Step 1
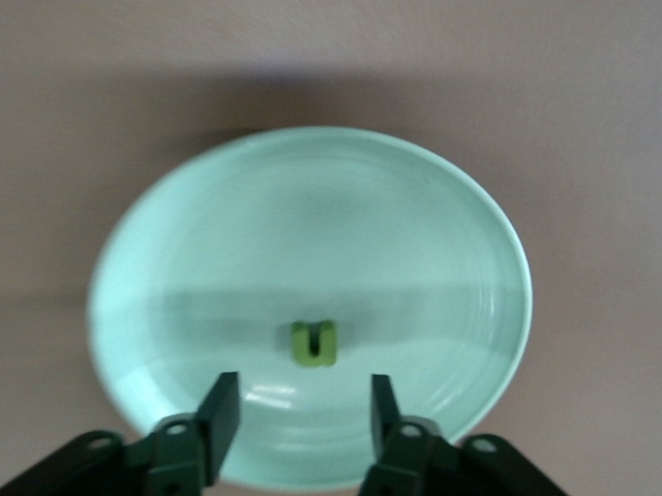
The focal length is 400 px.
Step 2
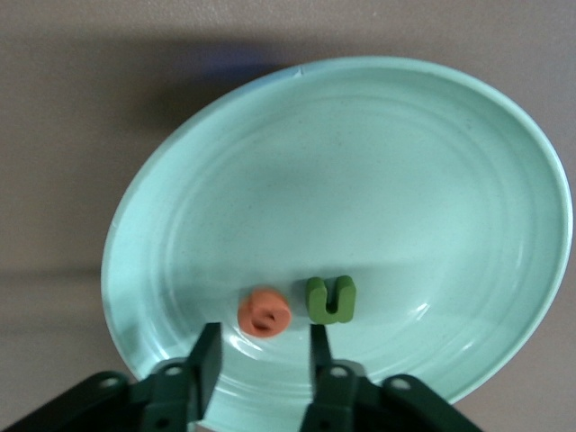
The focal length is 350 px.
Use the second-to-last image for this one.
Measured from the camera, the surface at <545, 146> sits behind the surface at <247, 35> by 2.6 centimeters.
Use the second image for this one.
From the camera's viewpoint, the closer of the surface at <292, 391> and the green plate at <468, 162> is the green plate at <468, 162>.
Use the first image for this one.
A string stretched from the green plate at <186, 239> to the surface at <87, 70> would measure 7.5 centimeters.
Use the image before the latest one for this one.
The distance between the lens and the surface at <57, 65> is 15.1 centimeters.
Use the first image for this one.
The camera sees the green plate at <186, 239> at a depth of 17.6 centimeters.
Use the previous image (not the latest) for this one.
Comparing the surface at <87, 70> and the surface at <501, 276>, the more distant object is the surface at <501, 276>.
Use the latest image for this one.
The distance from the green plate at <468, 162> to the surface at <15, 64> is 17.6 centimeters.
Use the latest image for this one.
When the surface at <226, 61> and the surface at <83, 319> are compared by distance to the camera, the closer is the surface at <226, 61>.
